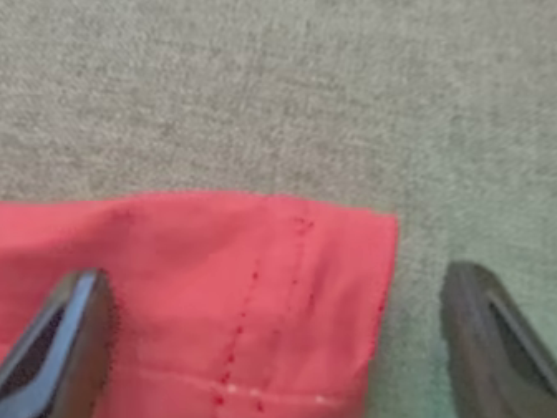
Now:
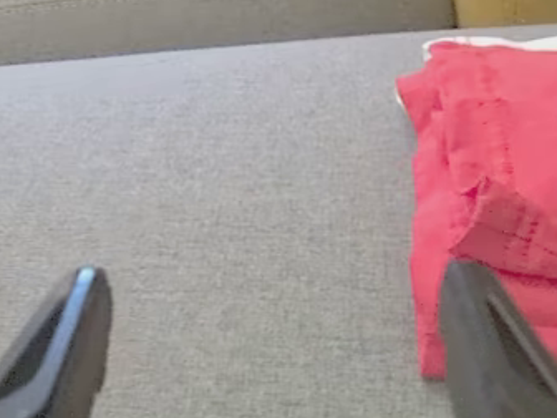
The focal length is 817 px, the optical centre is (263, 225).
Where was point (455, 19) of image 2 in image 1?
out of view
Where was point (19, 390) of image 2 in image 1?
on the gripper
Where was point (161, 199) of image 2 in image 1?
out of view
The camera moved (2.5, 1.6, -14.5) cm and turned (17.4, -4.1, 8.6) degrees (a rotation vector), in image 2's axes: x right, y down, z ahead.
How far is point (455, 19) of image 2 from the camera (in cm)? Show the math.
Match in image 1: out of view, so can't triangulate
Depth ~ 60.1 cm
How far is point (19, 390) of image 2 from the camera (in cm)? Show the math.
Match in image 1: it moves with the camera, so can't triangulate
Depth ~ 8.6 cm
